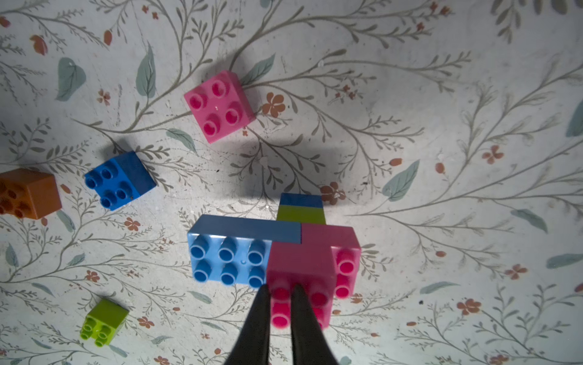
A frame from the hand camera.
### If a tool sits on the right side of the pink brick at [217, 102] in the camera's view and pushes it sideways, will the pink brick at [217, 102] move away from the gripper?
yes

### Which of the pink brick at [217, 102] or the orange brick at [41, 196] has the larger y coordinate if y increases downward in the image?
the orange brick

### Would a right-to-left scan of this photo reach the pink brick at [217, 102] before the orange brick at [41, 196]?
yes

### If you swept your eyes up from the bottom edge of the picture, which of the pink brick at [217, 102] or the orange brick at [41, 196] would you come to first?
the orange brick

